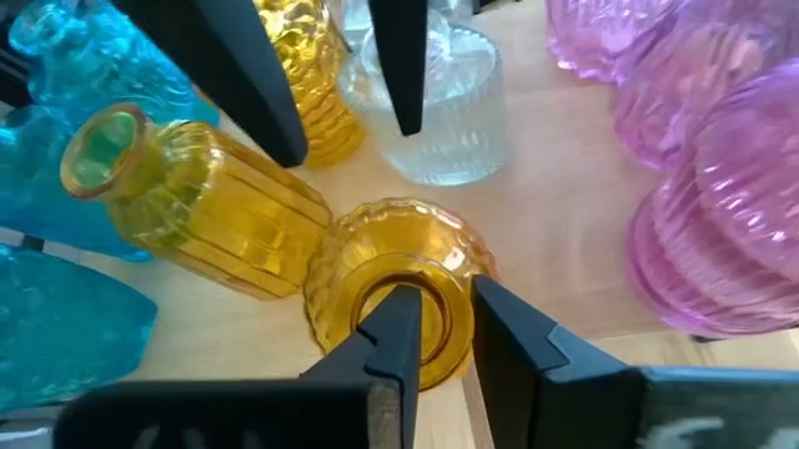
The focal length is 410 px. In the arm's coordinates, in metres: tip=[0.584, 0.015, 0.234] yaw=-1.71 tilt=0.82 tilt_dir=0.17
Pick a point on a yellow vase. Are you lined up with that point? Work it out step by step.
Yellow vase: at (206, 203)
Going straight down, the gripper lands at: (445, 293)
Error right in the image ≈ -0.092 m
Error up in the image ≈ 0.042 m
Image right, in the arm's axes = (cos(yaw), sin(yaw)) = (cos(-1.71), sin(-1.71)) = (-0.139, -0.990)
Image up, in the arm's axes = (-sin(yaw), cos(yaw)) = (0.990, -0.139)
Move = error right · image right + error up · image up = -0.092 · (-0.139, -0.990) + 0.042 · (0.990, -0.139) = (0.054, 0.085) m
New position = tip + move = (0.584, 0.015) + (0.054, 0.085) = (0.638, 0.100) m
Distance to move = √(0.054² + 0.085²) = 0.101 m
Lined up (within 0.02 m)? 0.101 ≥ 0.02, so no
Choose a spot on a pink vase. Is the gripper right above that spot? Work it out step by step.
Pink vase: at (717, 39)
Going straight down, the gripper lands at: (445, 293)
Error right in the image ≈ 0.087 m
Error up in the image ≈ 0.079 m
Image right, in the arm's axes = (cos(yaw), sin(yaw)) = (cos(-1.71), sin(-1.71)) = (-0.139, -0.990)
Image up, in the arm's axes = (-sin(yaw), cos(yaw)) = (0.990, -0.139)
Move = error right · image right + error up · image up = 0.087 · (-0.139, -0.990) + 0.079 · (0.990, -0.139) = (0.066, -0.097) m
New position = tip + move = (0.584, 0.015) + (0.066, -0.097) = (0.650, -0.082) m
Distance to move = √(0.066² + (-0.097)²) = 0.117 m
Lined up (within 0.02 m)? 0.117 ≥ 0.02, so no
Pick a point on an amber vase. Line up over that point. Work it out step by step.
Amber vase: at (306, 38)
Going straight down, the gripper lands at: (445, 293)
Error right in the image ≈ -0.060 m
Error up in the image ≈ 0.121 m
Image right, in the arm's axes = (cos(yaw), sin(yaw)) = (cos(-1.71), sin(-1.71)) = (-0.139, -0.990)
Image up, in the arm's axes = (-sin(yaw), cos(yaw)) = (0.990, -0.139)
Move = error right · image right + error up · image up = -0.060 · (-0.139, -0.990) + 0.121 · (0.990, -0.139) = (0.128, 0.043) m
New position = tip + move = (0.584, 0.015) + (0.128, 0.043) = (0.712, 0.058) m
Distance to move = √(0.128² + 0.043²) = 0.135 m
Lined up before the move (within 0.02 m)? 0.135 ≥ 0.02, so no
